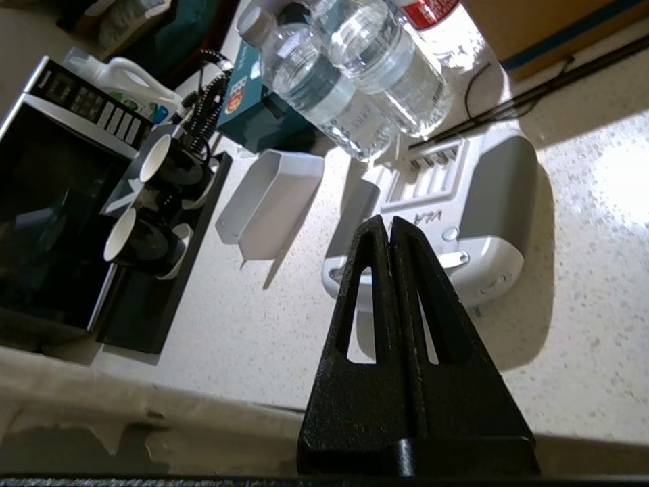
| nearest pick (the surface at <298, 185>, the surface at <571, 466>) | surface at <571, 466> |
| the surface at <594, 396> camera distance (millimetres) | 256 |
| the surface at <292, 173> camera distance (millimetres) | 567 |
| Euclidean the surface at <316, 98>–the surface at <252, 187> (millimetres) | 199 |
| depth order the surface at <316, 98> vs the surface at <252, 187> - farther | surface at <252, 187> |
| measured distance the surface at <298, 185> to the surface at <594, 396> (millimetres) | 410 |
